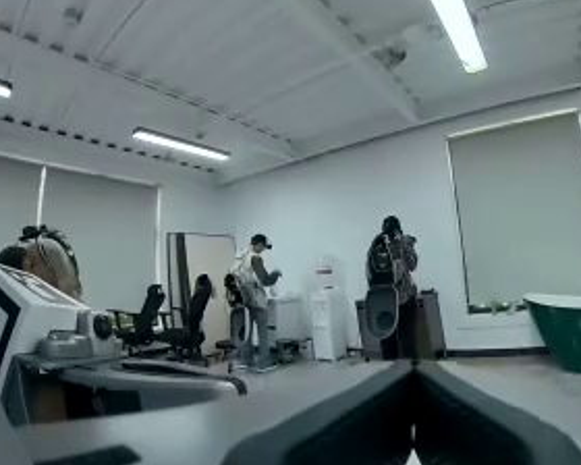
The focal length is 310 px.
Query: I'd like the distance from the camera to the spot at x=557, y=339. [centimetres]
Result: Close to 192.4 cm.
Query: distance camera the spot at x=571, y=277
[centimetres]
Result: That's 228.5 cm.
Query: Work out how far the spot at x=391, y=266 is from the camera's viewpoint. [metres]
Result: 2.723 m, roughly.
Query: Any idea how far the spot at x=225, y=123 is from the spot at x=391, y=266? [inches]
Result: About 102.1 in apart.
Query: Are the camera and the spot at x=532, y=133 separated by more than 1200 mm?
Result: Yes
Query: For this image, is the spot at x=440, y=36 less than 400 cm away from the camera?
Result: Yes
